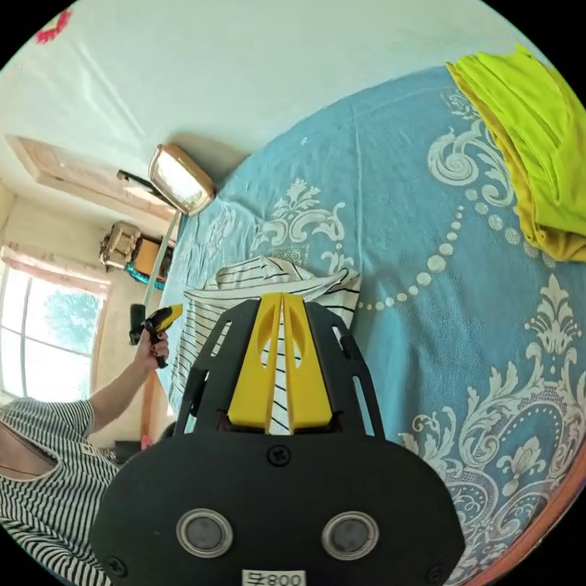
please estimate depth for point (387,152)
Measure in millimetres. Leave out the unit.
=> 346
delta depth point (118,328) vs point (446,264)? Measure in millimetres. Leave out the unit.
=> 2928
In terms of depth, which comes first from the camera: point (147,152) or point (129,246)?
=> point (147,152)
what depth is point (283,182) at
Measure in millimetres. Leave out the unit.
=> 593
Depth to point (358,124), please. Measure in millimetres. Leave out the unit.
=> 418
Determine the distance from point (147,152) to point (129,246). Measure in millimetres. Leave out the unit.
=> 2198
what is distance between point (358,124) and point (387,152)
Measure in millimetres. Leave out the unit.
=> 170
